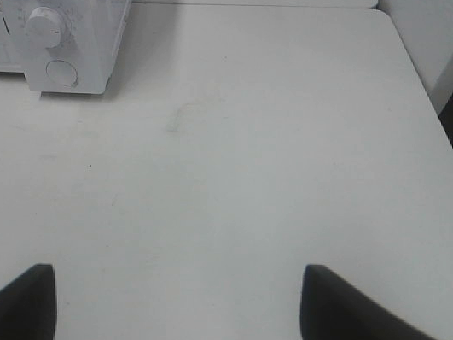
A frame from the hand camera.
Could you estimate how far the microwave near [57, 38] is from the fingertips of the gripper? Roughly is fine. -> 39 cm
Looking down the gripper's axis, how far ahead of the tips is the power knob near [44, 27]? Roughly is fine. -> 36 cm
Lining up with the power knob near [44, 27] — what's the left/right and up/down move for the gripper? Roughly is fine. -> left by 13 cm, up by 6 cm
